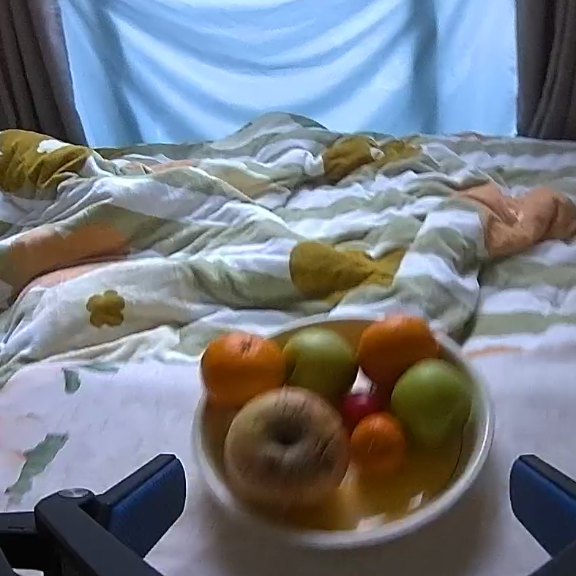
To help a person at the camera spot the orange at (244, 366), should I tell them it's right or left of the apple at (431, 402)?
Left.
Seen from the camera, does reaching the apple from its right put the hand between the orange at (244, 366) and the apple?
No.
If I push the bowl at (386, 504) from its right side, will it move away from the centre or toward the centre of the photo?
Toward the centre.
